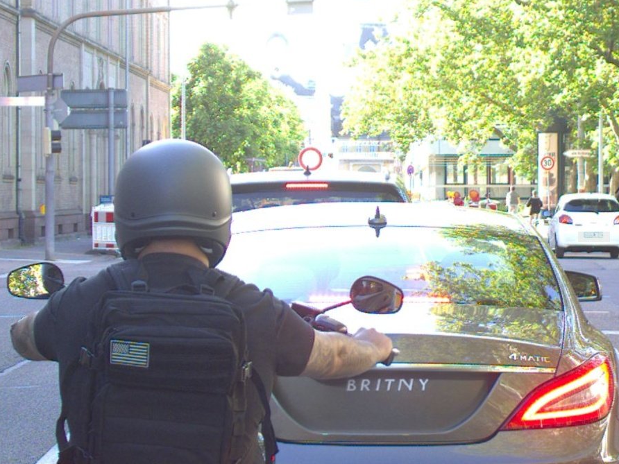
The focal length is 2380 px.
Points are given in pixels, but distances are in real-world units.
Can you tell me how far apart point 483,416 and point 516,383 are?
16cm

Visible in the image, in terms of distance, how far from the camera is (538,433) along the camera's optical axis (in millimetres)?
7966

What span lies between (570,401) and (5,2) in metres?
48.5

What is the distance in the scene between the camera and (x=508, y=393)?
7.89 m

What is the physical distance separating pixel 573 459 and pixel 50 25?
2120 inches

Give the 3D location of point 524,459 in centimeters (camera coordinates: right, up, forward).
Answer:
(72, -75, 790)

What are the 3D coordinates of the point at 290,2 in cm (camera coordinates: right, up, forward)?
(-42, 497, 5184)

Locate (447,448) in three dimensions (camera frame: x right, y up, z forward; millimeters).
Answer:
(460, -713, 7875)

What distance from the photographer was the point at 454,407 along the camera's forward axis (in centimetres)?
800

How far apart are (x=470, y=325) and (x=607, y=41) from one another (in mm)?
63958

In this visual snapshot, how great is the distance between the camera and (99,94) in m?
64.9

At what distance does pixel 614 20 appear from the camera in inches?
3054

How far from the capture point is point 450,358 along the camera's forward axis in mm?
7938

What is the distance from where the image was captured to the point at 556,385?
8000 mm

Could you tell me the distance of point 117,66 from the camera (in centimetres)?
7438

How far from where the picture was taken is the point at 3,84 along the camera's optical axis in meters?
55.6

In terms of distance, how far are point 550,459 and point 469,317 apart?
1.81ft
